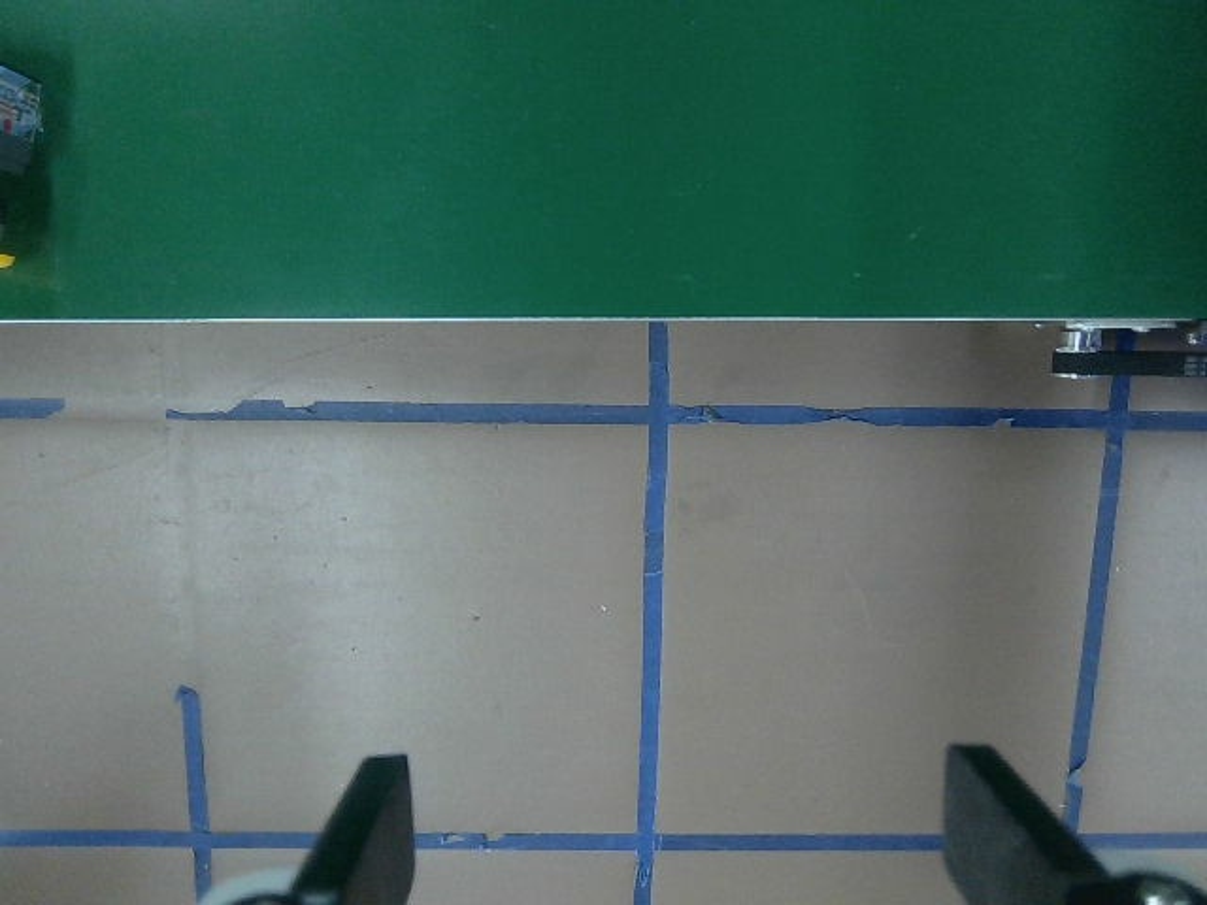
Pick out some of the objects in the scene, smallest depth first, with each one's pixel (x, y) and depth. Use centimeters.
- small electronic device: [19, 95], 35.0 cm
- green board: [270, 159], 35.8 cm

